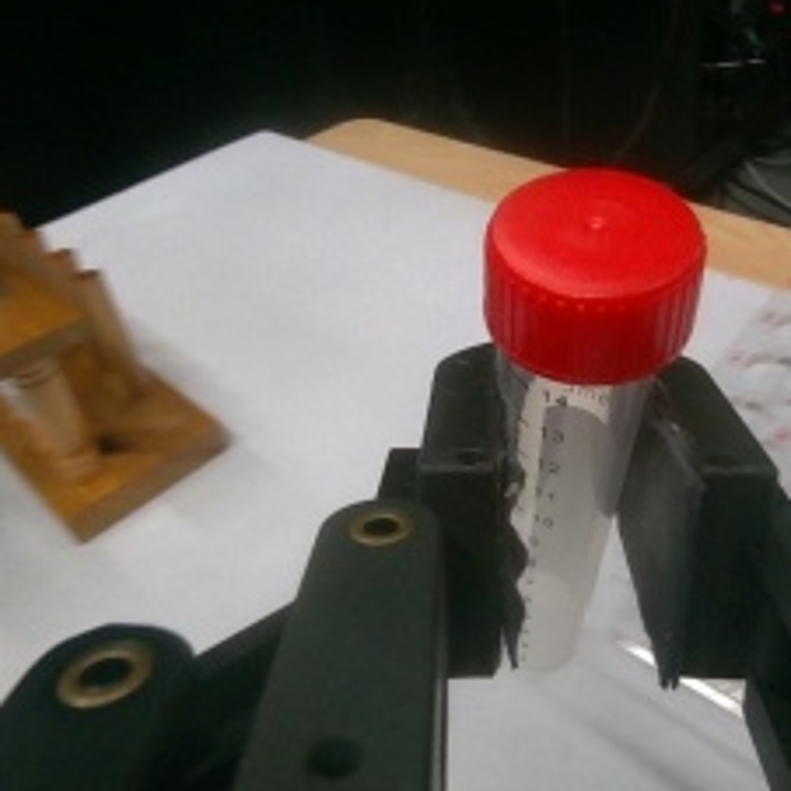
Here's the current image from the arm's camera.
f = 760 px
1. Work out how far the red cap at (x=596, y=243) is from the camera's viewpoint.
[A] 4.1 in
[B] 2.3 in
B
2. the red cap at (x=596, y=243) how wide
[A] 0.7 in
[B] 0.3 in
A
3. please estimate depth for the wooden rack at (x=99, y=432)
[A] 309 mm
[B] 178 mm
A
